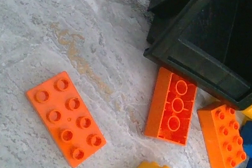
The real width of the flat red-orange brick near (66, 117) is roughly 3 cm.
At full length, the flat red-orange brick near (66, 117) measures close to 6 cm.
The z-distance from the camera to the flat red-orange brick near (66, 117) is 18 cm.
